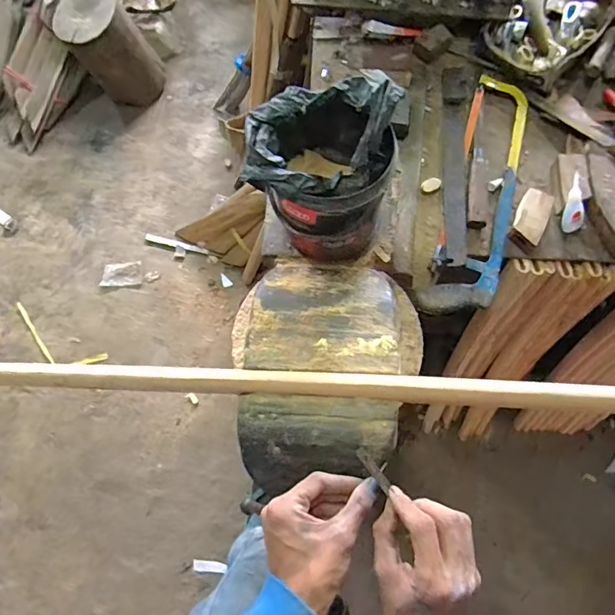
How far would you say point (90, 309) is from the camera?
4.828 ft

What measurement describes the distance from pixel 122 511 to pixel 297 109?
48.49 inches

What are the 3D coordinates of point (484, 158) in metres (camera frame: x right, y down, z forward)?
(0.286, -0.239, 0.743)

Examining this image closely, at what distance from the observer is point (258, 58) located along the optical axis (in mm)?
1171

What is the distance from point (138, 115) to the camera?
1844 millimetres

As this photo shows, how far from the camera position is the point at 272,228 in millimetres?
548

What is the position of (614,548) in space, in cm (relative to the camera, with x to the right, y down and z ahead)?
(85.6, 67.2, 122.8)

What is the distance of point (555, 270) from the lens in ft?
2.321

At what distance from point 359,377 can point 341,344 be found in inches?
1.45

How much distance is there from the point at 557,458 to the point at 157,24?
2.065 metres

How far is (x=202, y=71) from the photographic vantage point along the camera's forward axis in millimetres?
1795

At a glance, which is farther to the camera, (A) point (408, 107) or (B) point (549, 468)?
(B) point (549, 468)

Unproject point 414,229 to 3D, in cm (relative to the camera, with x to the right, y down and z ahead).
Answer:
(16.8, -12.1, 72.6)

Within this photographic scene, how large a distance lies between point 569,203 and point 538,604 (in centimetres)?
114.1

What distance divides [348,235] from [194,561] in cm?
113.2

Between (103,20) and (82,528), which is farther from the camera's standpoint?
(103,20)

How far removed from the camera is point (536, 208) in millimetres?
698

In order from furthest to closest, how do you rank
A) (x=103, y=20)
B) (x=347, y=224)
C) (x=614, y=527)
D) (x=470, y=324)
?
1. (x=103, y=20)
2. (x=614, y=527)
3. (x=470, y=324)
4. (x=347, y=224)

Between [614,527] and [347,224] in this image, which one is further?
[614,527]

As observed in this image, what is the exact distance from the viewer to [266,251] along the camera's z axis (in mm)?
540

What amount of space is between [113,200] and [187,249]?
1.135ft

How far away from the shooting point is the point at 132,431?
4.484 feet

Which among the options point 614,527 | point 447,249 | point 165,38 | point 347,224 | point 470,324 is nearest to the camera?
point 347,224
